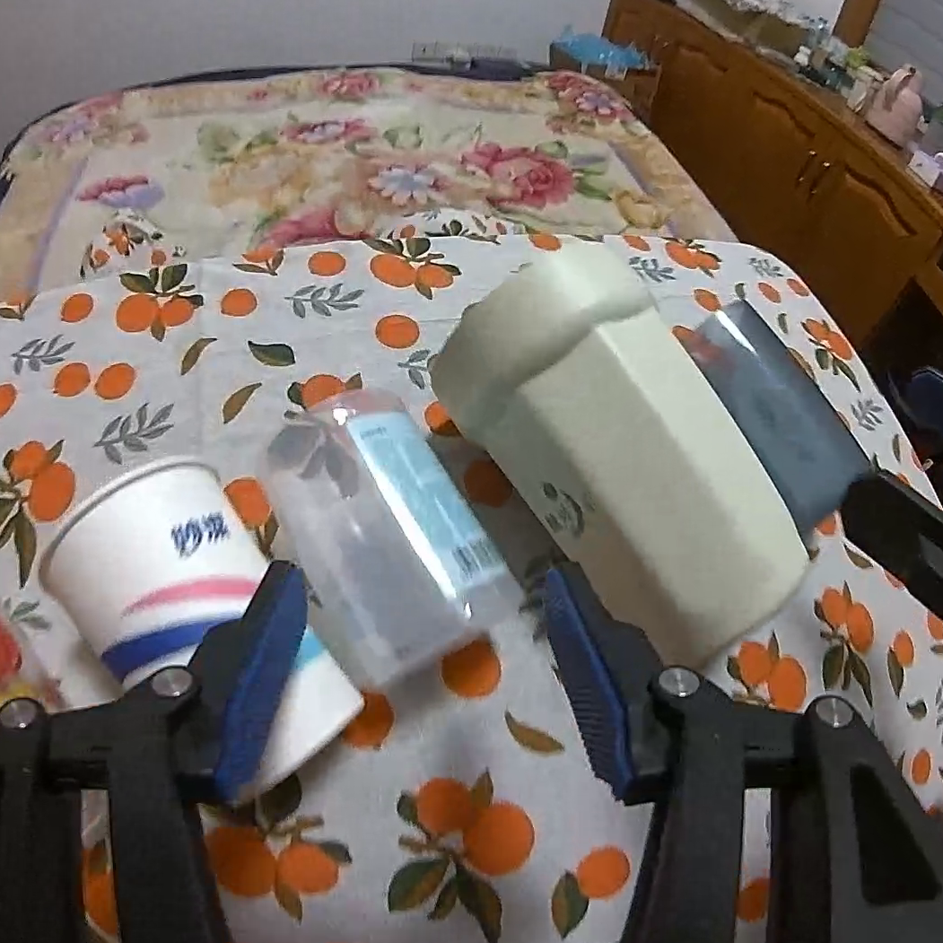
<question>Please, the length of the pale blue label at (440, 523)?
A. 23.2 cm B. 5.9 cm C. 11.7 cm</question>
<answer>B.</answer>
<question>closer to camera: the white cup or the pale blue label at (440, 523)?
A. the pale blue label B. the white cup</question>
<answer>B.</answer>
